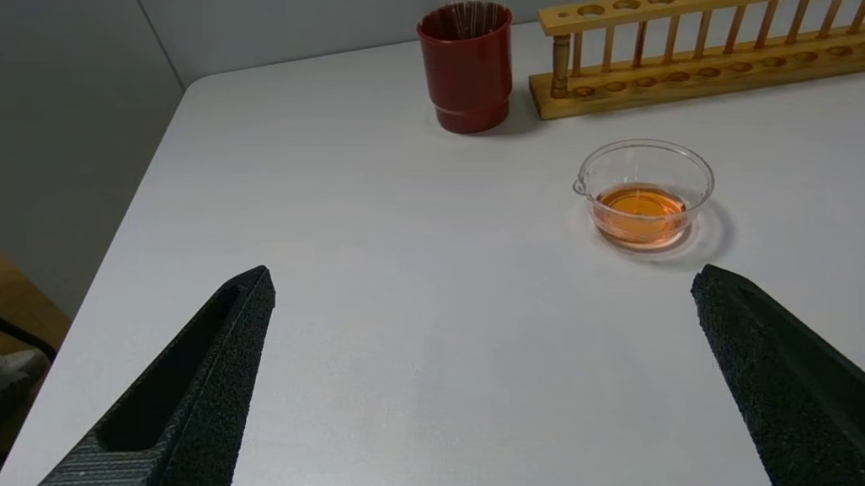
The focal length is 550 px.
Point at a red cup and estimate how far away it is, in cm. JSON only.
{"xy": [477, 98], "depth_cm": 47.7}
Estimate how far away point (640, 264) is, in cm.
36.8
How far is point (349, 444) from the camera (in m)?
0.312
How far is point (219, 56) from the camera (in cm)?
66.2
